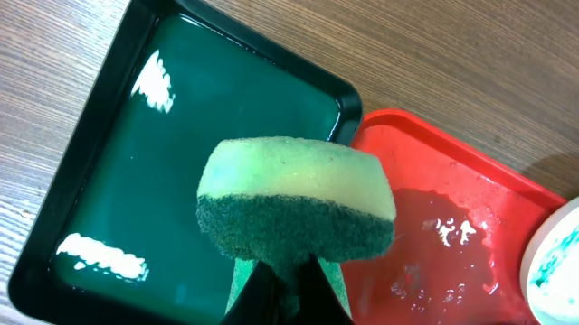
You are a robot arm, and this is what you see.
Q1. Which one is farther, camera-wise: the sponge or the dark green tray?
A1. the dark green tray

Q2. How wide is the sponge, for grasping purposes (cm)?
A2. 5.8 cm

